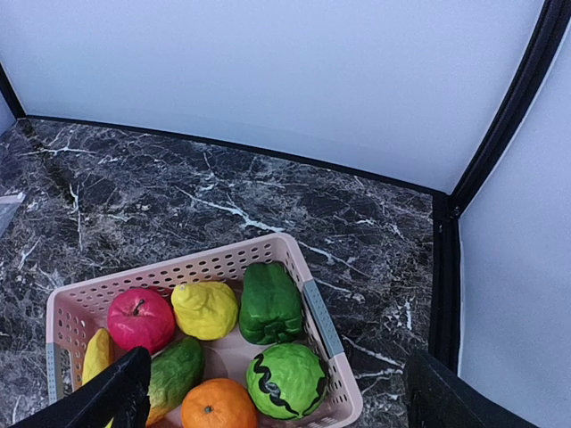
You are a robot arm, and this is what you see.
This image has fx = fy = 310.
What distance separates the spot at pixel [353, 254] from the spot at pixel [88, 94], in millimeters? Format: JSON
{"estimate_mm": 653}

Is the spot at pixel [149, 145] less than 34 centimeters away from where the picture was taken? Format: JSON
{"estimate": false}

